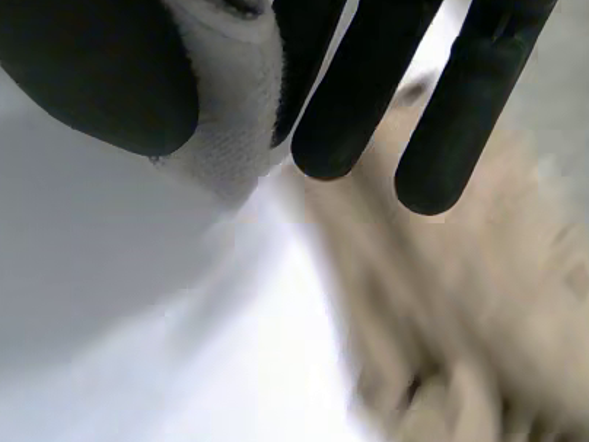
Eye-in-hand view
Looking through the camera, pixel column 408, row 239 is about 9.8 inches away.
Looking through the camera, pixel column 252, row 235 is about 9.9 inches away.
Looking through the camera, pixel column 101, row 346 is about 7.2 inches away.
